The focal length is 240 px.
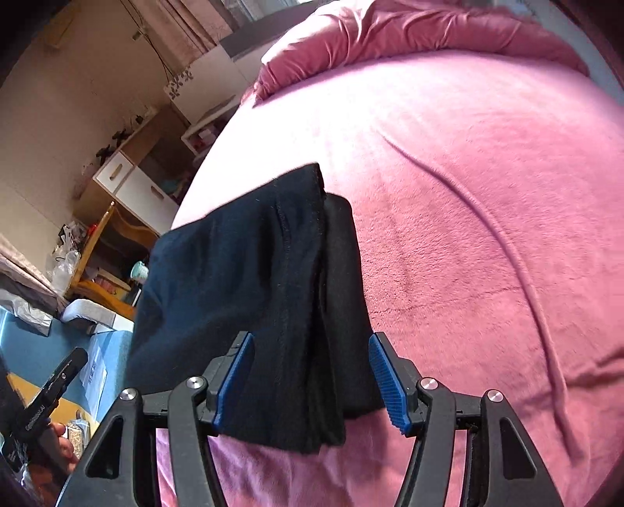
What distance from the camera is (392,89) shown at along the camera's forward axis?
0.390m

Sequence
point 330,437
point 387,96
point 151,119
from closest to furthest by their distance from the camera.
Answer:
point 330,437 → point 387,96 → point 151,119

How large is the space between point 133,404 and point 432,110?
0.486 m

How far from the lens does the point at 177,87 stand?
1162mm

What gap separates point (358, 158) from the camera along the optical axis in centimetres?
30.1

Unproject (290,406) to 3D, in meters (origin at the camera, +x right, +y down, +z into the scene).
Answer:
(-0.011, 0.073, 0.117)

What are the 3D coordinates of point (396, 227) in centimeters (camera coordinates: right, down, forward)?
(8.5, -4.4, 22.3)

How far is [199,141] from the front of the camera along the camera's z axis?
1.414 metres

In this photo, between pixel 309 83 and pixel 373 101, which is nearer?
pixel 373 101

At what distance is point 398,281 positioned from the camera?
0.197 meters

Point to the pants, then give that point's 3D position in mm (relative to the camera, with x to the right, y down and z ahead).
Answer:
(257, 296), at (-40, 18, 179)

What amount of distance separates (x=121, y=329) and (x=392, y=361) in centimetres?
96.2

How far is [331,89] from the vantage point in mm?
510

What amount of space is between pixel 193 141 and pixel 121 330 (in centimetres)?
140.2

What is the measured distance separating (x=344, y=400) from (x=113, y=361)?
2.912 feet

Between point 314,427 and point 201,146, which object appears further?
point 201,146

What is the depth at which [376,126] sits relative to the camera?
0.331 metres

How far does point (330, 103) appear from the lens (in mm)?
451
